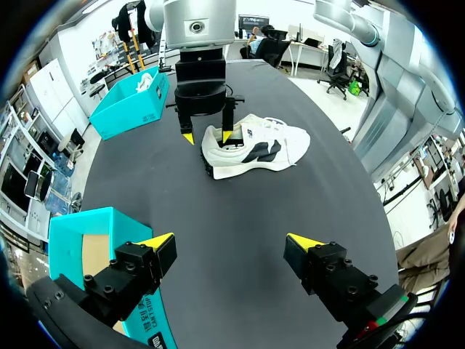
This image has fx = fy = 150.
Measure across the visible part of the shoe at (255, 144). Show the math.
Actual size ≈ 12.8 cm
Opposite edges: (251, 114), (259, 167)
Size in pixels = √((259 - 251)² + (167 - 114)²) = 54 px
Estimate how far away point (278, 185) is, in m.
0.354
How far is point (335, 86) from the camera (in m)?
2.012
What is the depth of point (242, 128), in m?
0.324
